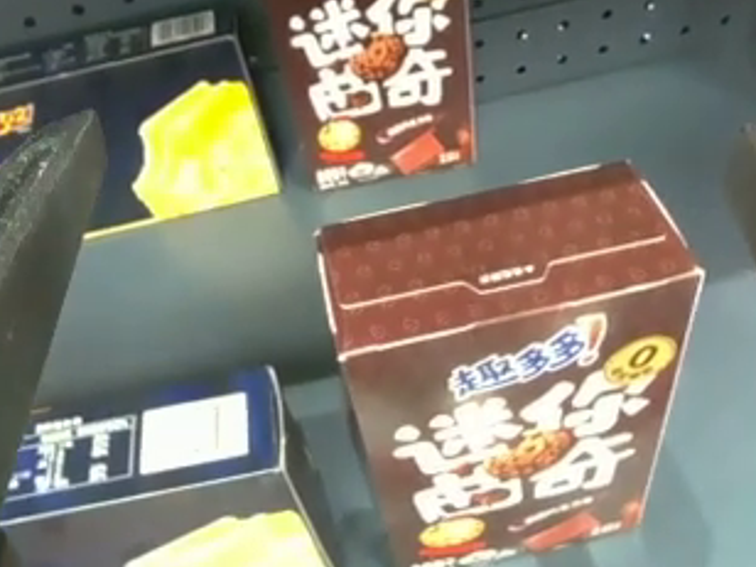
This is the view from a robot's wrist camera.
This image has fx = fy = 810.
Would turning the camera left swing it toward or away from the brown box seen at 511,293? away from
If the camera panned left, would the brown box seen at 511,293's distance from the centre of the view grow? yes
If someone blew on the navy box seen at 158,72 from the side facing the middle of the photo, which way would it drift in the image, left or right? left
